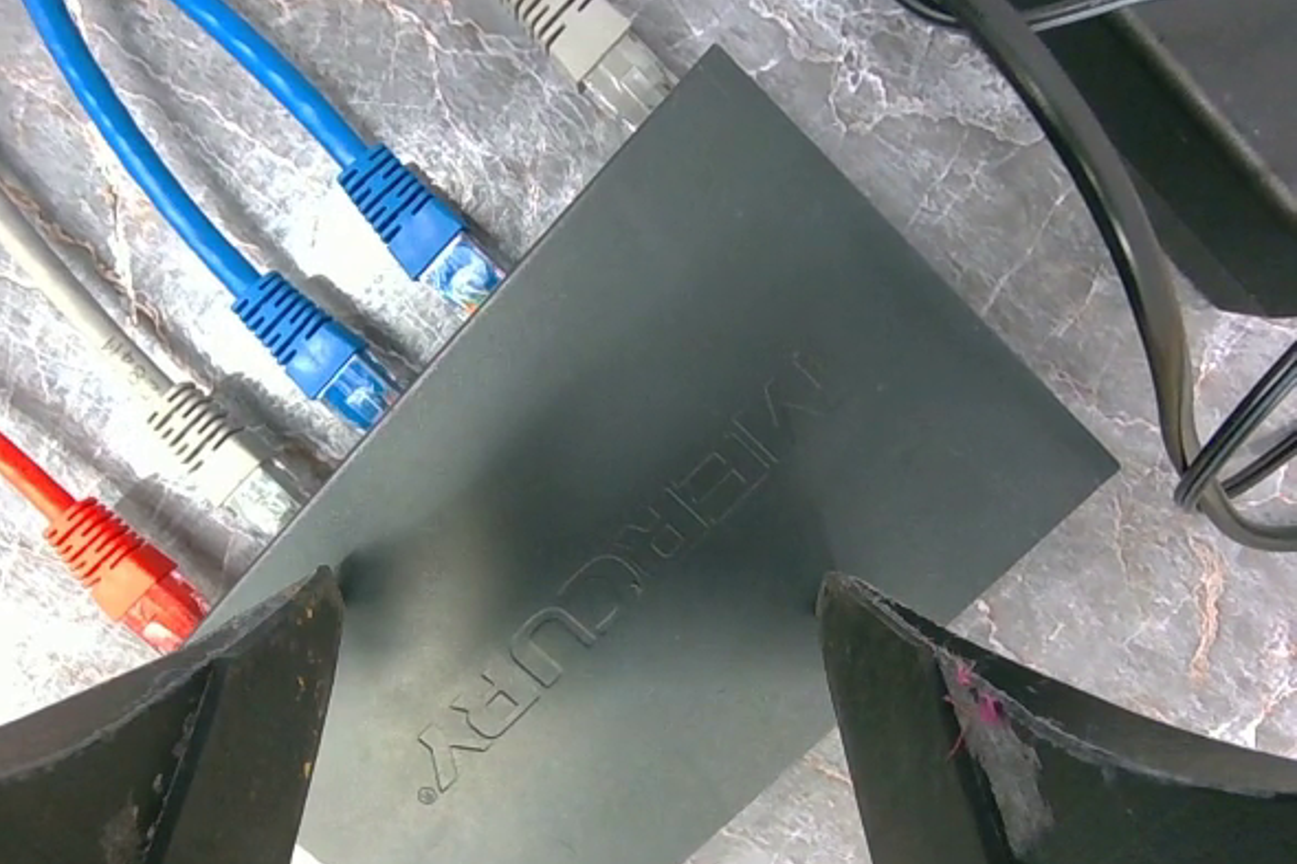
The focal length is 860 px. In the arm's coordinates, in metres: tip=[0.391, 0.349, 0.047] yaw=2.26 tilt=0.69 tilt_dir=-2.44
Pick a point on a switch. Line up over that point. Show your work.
Switch: pixel (682, 585)
Spot straight below the gripper: (578, 587)
Gap right in the picture ~ 0.018 m
Gap up in the picture ~ 0.000 m
Picture right, in the arm's axes = (cos(yaw), sin(yaw)) = (cos(2.26), sin(2.26)) = (-0.636, 0.772)
Picture up, in the arm's axes = (-sin(yaw), cos(yaw)) = (-0.772, -0.636)
Move = gap right * picture right + gap up * picture up = 0.018 * (-0.636, 0.772) + 0.000 * (-0.772, -0.636) = (-0.011, 0.014) m
New position = tip + move = (0.391, 0.349) + (-0.011, 0.014) = (0.380, 0.363) m
Distance to move = sqrt((-0.011)**2 + 0.014**2) = 0.018 m
Lined up before moving (within 0.02 m)? 0.018 < 0.02, so yes
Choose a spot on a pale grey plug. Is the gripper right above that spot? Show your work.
Pale grey plug: pixel (583, 40)
Spot straight below the gripper: (578, 587)
Gap right in the picture ~ 0.002 m
Gap up in the picture ~ 0.093 m
Picture right, in the arm's axes = (cos(yaw), sin(yaw)) = (cos(2.26), sin(2.26)) = (-0.636, 0.772)
Picture up, in the arm's axes = (-sin(yaw), cos(yaw)) = (-0.772, -0.636)
Move = gap right * picture right + gap up * picture up = 0.002 * (-0.636, 0.772) + 0.093 * (-0.772, -0.636) = (-0.073, -0.058) m
New position = tip + move = (0.391, 0.349) + (-0.073, -0.058) = (0.318, 0.291) m
Distance to move = sqrt((-0.073)**2 + (-0.058)**2) = 0.093 m
Lined up (within 0.02 m)? 0.093 >= 0.02, so no
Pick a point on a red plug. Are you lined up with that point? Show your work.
Red plug: pixel (122, 570)
Spot straight below the gripper: (578, 587)
Gap right in the picture ~ -0.089 m
Gap up in the picture ~ 0.001 m
Picture right, in the arm's axes = (cos(yaw), sin(yaw)) = (cos(2.26), sin(2.26)) = (-0.636, 0.772)
Picture up, in the arm's axes = (-sin(yaw), cos(yaw)) = (-0.772, -0.636)
Move = gap right * picture right + gap up * picture up = -0.089 * (-0.636, 0.772) + 0.001 * (-0.772, -0.636) = (0.056, -0.069) m
New position = tip + move = (0.391, 0.349) + (0.056, -0.069) = (0.447, 0.280) m
Distance to move = sqrt(0.056**2 + (-0.069)**2) = 0.089 m
Lined up (within 0.02 m)? 0.089 >= 0.02, so no
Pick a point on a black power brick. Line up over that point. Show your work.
Black power brick: pixel (1188, 102)
Spot straight below the gripper: (578, 587)
Gap right in the picture ~ 0.090 m
Gap up in the picture ~ 0.078 m
Picture right, in the arm's axes = (cos(yaw), sin(yaw)) = (cos(2.26), sin(2.26)) = (-0.636, 0.772)
Picture up, in the arm's axes = (-sin(yaw), cos(yaw)) = (-0.772, -0.636)
Move = gap right * picture right + gap up * picture up = 0.090 * (-0.636, 0.772) + 0.078 * (-0.772, -0.636) = (-0.117, 0.020) m
New position = tip + move = (0.391, 0.349) + (-0.117, 0.020) = (0.274, 0.369) m
Distance to move = sqrt((-0.117)**2 + 0.020**2) = 0.119 m
Lined up before moving (within 0.02 m)? 0.119 >= 0.02, so no
